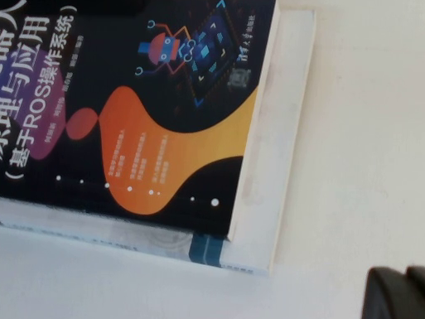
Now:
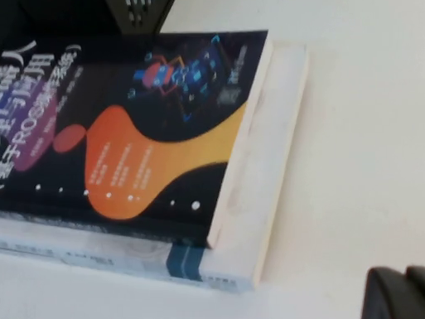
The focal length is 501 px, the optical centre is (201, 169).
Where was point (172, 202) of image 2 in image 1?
[192, 198]
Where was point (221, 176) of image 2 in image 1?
[237, 173]
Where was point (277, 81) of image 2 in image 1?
[287, 54]
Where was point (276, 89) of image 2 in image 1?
[285, 63]
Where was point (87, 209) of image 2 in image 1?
[110, 202]
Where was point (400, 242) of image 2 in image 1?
[402, 224]
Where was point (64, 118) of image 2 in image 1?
[72, 99]
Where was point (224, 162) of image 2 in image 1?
[240, 157]
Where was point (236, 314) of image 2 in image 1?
[253, 292]
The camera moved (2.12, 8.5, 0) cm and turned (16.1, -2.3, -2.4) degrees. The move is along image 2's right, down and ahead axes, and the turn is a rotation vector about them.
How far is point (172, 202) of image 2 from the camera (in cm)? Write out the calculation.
Match in image 1: (192, 198)
Lens distortion: small
Without the rotation = (192, 198) rotated by (-16.1, 2.3, 2.4) degrees = (208, 346)
Disparity in y = 346 - 202 = 144 px
Pixels from centre = 346 - 169 = 177 px
Depth = (focal length · move down - pixels from centre · move ahead) / disparity = (501 · 8.5 - 177 · 0) / 144 = (4258.5 - 0) / 144 = 4258.5 / 144 = 29.6 cm
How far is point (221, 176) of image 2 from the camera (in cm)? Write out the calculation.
Match in image 1: (237, 173)
Lens distortion: small
Without the rotation = (237, 173) rotated by (-16.1, 2.3, 2.4) degrees = (256, 320)
Disparity in y = 320 - 176 = 144 px
Pixels from centre = 320 - 169 = 151 px
Depth = (focal length · move down - pixels from centre · move ahead) / disparity = (501 · 8.5 - 151 · 0) / 144 = (4258.5 - 0) / 144 = 4258.5 / 144 = 29.6 cm
